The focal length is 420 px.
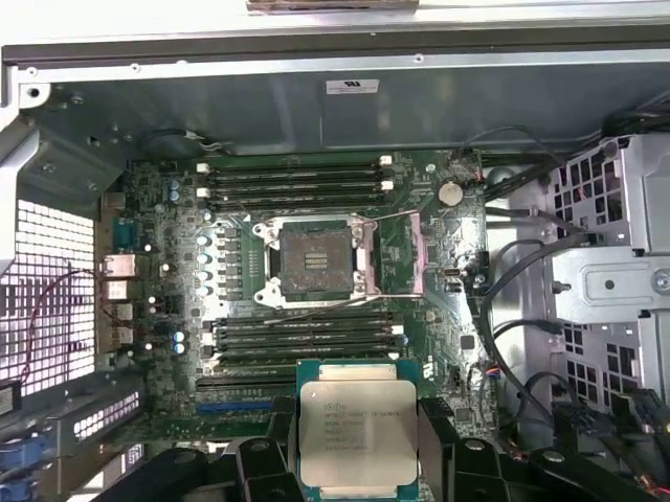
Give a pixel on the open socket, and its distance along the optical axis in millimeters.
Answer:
[315, 263], 341 millimeters

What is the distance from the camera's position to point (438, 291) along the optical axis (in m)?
0.343

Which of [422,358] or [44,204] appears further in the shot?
[422,358]

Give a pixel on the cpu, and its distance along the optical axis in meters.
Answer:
(358, 433), 0.144 meters

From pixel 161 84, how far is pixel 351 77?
10.0cm

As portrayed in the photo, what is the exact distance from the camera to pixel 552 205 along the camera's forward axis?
1.177 feet

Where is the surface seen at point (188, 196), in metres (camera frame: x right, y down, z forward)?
(-0.123, -0.050, 0.347)

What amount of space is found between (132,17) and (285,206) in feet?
0.568

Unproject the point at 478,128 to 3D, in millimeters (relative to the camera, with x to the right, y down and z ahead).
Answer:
(109, -97, 312)

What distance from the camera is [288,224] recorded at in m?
0.344

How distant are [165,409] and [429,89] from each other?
0.308 meters

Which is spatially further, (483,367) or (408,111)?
(483,367)

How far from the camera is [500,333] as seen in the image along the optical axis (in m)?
0.344

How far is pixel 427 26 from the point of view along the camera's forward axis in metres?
0.202

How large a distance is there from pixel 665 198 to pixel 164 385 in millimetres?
388

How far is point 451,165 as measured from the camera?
351 millimetres

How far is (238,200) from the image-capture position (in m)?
0.346

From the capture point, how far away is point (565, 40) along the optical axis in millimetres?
203

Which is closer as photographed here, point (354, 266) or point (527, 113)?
point (527, 113)
